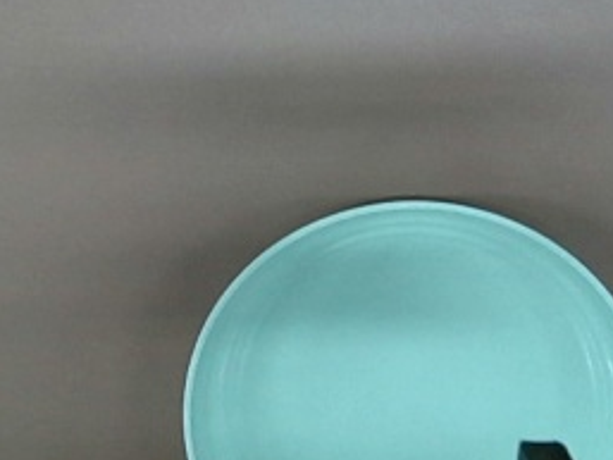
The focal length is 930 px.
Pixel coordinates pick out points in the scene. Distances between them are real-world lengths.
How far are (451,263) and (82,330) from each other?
0.560 feet

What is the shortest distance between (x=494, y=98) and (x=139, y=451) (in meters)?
0.230

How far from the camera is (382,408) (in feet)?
1.388

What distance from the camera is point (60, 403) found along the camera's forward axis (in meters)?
0.443

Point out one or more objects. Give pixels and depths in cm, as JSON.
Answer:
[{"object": "green plate", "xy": [413, 413], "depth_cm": 42.2}]

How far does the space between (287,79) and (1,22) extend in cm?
12.8

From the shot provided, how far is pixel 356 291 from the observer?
408 mm

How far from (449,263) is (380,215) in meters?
0.039

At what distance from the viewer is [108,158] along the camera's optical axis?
0.408 m

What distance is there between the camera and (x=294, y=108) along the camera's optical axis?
394mm

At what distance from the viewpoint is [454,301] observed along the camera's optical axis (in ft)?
1.330

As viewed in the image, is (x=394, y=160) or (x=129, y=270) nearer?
(x=394, y=160)

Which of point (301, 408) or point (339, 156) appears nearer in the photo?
point (339, 156)

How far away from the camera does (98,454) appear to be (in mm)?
448

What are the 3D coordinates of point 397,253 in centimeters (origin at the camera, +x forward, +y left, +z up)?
(40.1, -3.9, -0.9)

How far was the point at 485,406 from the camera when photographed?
1.371 feet

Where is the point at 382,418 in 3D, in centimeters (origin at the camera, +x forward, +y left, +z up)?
(42.4, -3.4, -8.3)
